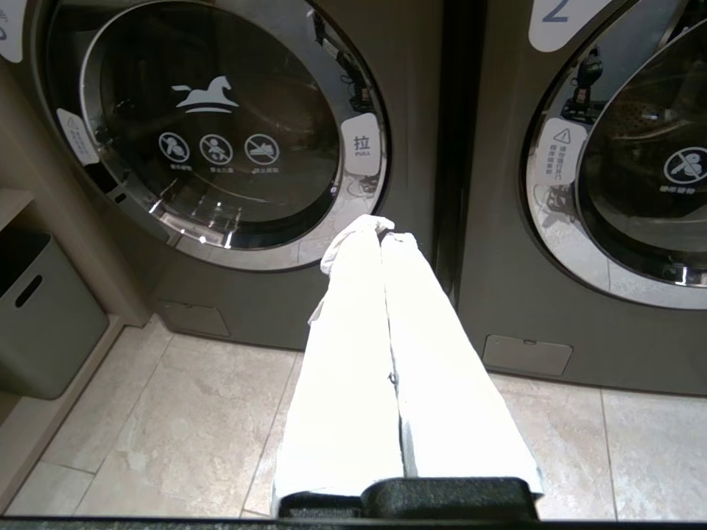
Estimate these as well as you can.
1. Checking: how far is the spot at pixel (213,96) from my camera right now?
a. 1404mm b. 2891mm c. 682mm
c
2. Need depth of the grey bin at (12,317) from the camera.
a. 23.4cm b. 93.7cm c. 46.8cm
b
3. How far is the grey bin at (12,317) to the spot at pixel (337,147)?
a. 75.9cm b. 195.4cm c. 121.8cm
a
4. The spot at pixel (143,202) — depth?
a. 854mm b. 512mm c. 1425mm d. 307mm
a
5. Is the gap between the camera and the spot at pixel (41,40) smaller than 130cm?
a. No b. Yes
b
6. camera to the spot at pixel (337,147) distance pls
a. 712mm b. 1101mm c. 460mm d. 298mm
a
